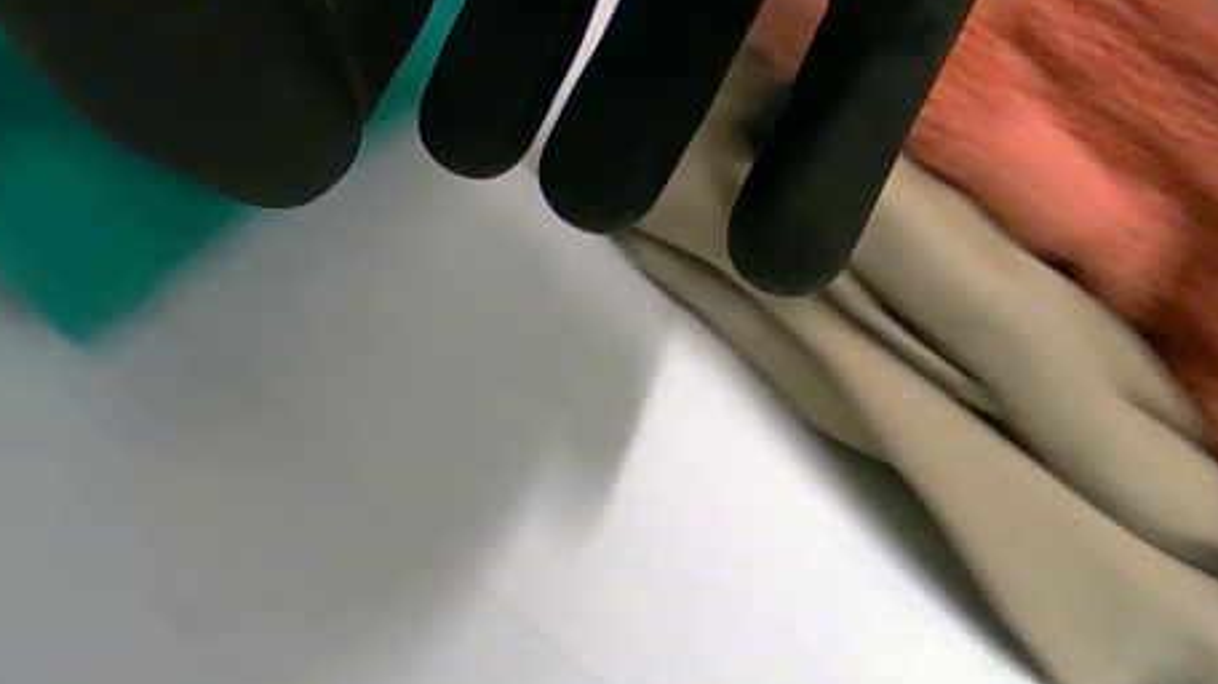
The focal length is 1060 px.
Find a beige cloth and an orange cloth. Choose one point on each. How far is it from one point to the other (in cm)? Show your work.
Beige cloth: at (952, 356), depth ≈ 17.6 cm
Orange cloth: at (1125, 110), depth ≈ 16.6 cm
Gap in the image plane ≈ 4.6 cm
Depth gap = 17.6 - 16.6 = 1.0 cm
Distance = sqrt(gap in the image plane^2 + depth gap^2) = sqrt(4.6^2 + 1.0^2) = 4.7 cm
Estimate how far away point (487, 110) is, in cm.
12.5
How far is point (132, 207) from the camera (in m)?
0.141
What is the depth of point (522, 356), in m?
0.169
